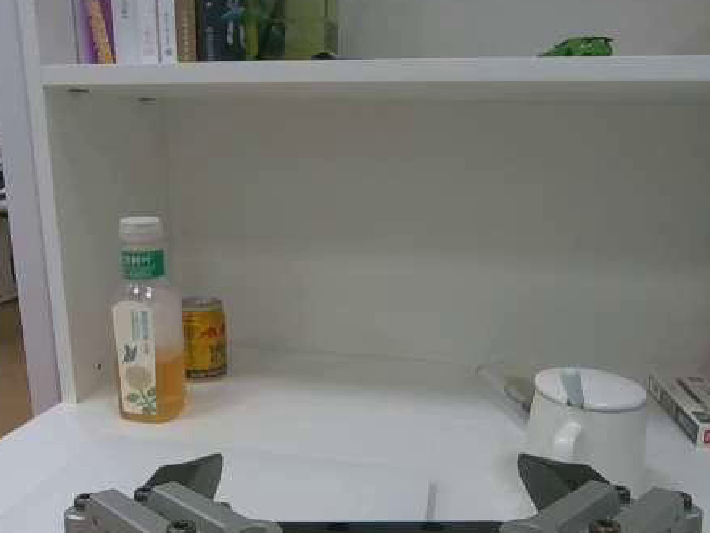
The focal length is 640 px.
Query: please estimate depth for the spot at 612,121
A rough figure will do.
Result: Roughly 74 centimeters.
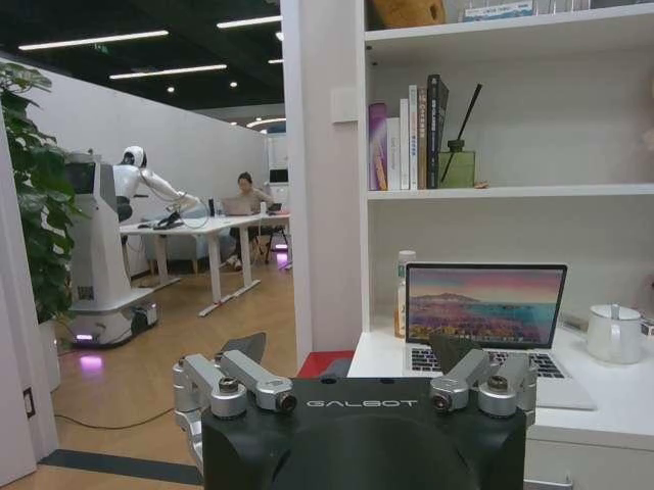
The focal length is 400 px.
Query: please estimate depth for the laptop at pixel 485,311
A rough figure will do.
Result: Roughly 82 centimeters.
